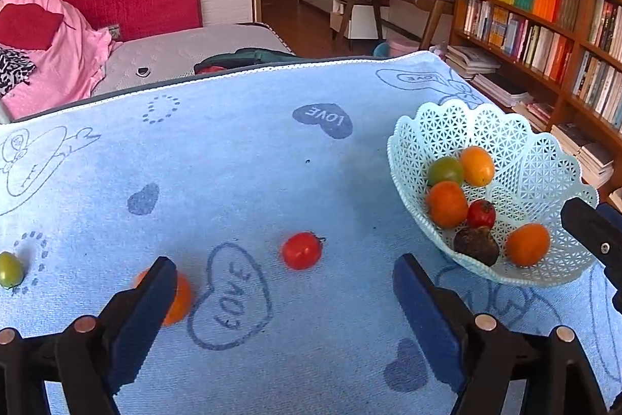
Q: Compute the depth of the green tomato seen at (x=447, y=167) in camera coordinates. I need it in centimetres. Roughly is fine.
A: About 25 cm
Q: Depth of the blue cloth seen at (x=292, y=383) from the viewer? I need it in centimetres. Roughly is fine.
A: About 16 cm
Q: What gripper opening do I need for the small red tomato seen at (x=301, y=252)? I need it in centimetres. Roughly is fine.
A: About 3 cm
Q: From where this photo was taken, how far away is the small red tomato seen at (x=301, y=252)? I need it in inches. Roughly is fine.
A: About 8 in
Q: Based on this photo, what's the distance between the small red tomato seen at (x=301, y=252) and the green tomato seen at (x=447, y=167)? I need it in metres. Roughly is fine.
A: About 0.15 m
